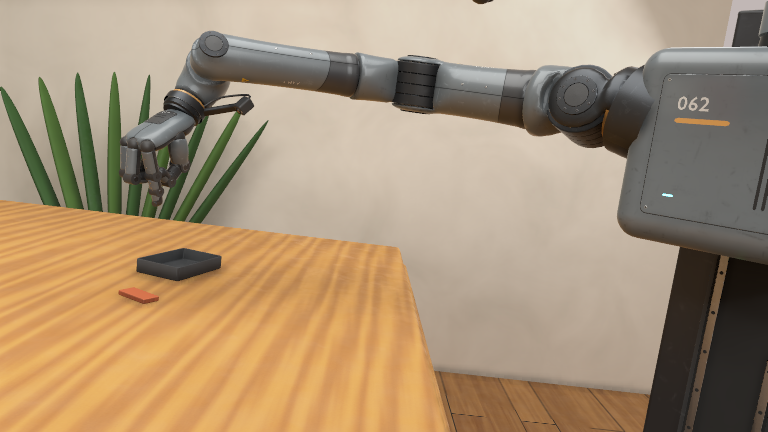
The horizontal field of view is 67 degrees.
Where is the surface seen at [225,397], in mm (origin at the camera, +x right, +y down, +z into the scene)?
(-166, 190, 604)

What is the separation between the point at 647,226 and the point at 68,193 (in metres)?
2.014

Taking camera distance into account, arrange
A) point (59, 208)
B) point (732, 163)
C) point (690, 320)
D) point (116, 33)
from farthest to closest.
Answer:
point (116, 33), point (59, 208), point (690, 320), point (732, 163)

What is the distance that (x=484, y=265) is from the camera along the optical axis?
102.49 inches

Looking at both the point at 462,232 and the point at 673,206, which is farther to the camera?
the point at 462,232

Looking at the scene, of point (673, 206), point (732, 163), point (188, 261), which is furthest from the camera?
point (188, 261)

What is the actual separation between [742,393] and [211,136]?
2176 millimetres

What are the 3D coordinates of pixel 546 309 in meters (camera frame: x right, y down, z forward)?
(0.744, 0.428, 2.639)

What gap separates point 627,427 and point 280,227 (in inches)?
65.83

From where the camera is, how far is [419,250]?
101.83 inches

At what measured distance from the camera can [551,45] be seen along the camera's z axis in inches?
97.38

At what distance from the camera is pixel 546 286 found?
103.30 inches

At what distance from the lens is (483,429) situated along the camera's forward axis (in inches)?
85.43

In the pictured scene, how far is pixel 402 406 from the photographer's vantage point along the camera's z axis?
63.4cm

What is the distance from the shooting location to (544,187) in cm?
255.9

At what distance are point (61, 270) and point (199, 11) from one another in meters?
1.751

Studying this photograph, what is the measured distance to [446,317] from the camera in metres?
2.633

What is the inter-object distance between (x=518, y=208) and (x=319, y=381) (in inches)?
79.88

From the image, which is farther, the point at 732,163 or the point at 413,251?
the point at 413,251

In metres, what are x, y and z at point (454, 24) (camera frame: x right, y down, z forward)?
(0.300, -0.815, 2.452)

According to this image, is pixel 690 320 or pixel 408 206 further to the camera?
pixel 408 206

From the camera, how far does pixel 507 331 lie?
2.650 metres

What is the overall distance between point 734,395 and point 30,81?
2.704 meters
